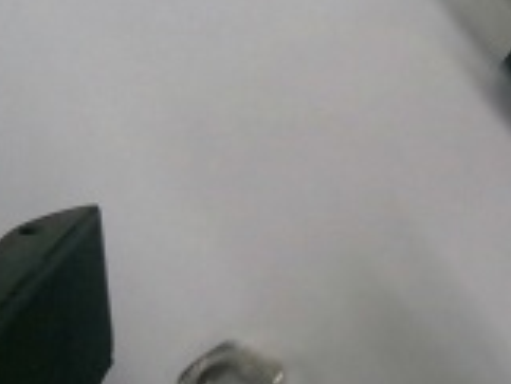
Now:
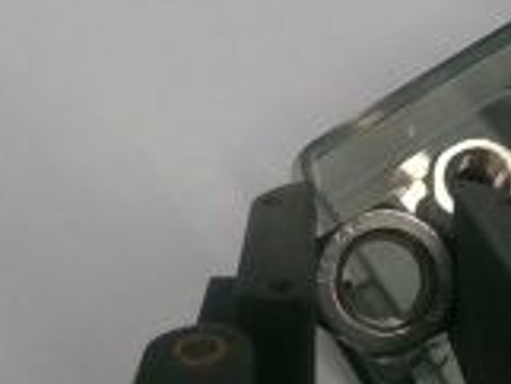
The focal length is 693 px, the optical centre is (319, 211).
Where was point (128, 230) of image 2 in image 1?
out of view
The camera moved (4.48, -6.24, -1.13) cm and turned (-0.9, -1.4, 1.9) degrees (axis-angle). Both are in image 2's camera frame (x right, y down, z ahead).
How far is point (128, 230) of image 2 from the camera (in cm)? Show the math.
Same point in image 1: out of view, so can't triangulate
Depth by eye ≈ 18.3 cm
